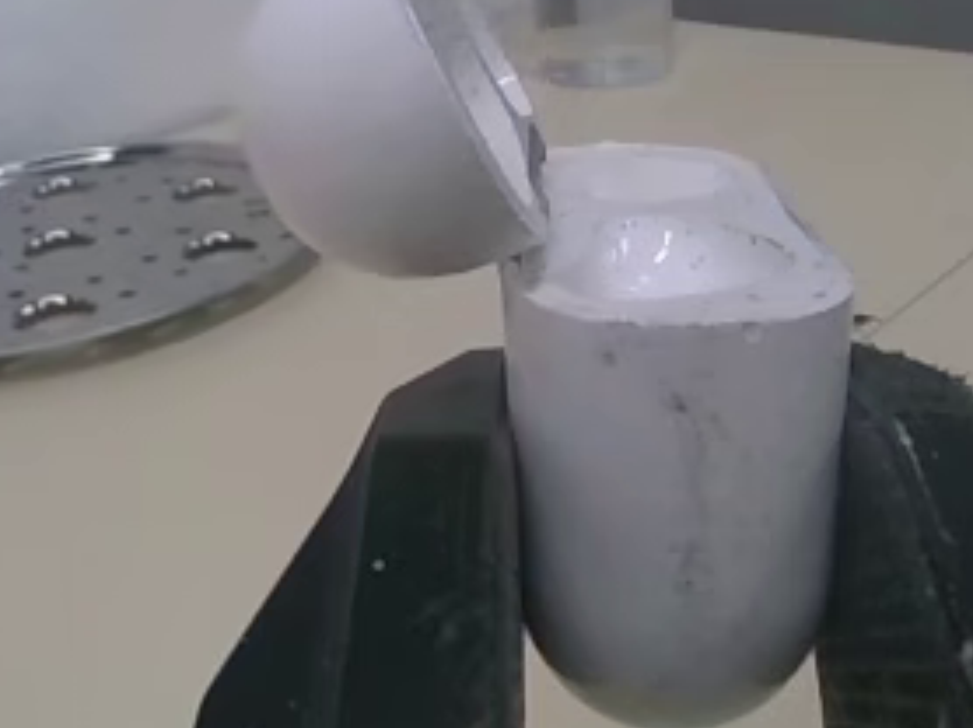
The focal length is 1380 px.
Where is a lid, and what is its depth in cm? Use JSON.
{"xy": [393, 148], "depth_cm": 7.5}
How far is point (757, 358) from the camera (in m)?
0.074
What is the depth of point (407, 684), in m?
0.063
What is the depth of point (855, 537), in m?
0.077
